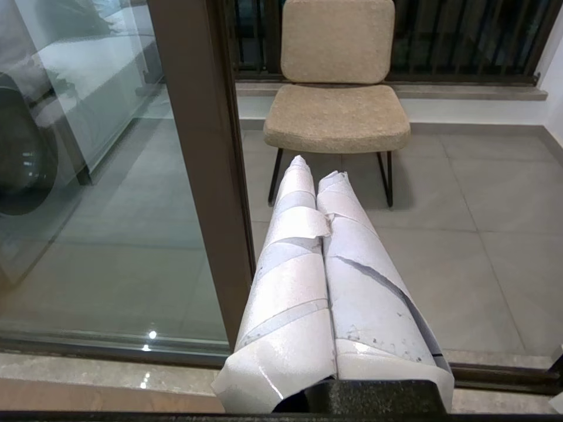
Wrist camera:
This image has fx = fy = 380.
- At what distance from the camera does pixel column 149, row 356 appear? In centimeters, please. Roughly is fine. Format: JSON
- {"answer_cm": 122}
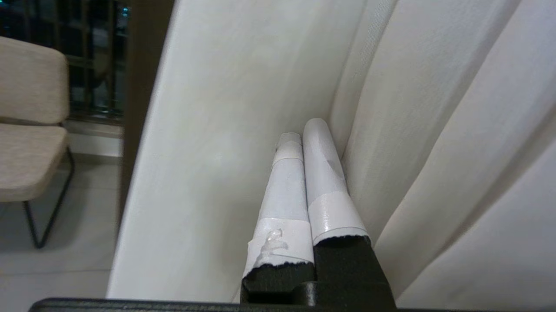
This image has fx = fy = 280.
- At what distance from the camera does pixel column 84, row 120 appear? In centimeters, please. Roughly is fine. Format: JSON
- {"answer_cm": 187}
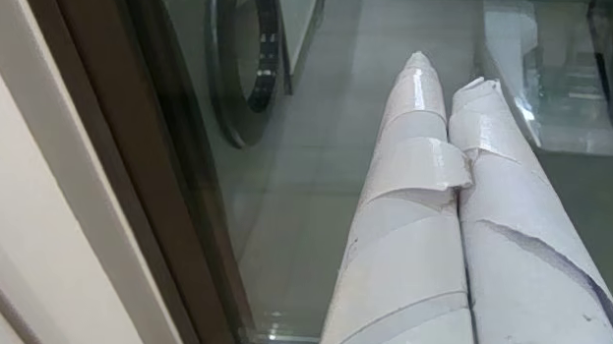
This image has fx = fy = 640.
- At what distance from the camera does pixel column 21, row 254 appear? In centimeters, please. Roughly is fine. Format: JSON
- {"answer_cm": 99}
